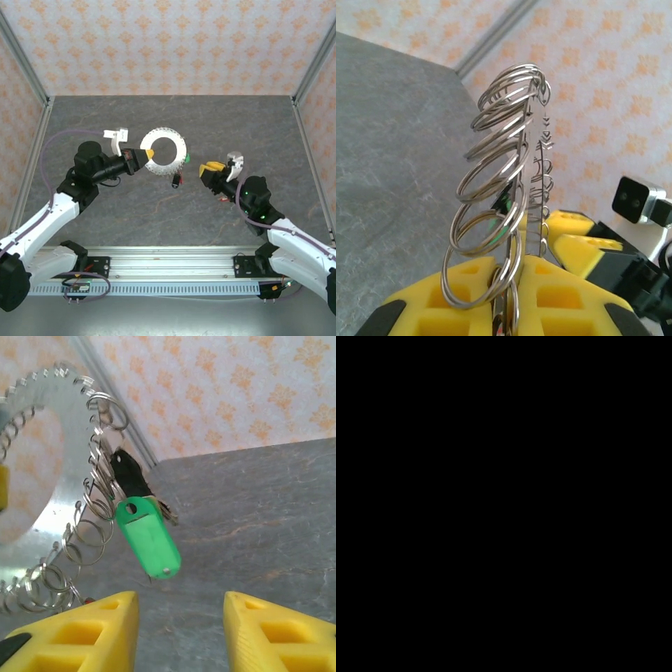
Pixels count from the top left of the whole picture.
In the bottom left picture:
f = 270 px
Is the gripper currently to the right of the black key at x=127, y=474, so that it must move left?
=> yes
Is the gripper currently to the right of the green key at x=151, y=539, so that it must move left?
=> yes
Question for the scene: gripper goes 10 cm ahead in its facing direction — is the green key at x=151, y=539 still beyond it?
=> no
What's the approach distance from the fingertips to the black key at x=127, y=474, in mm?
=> 61 mm
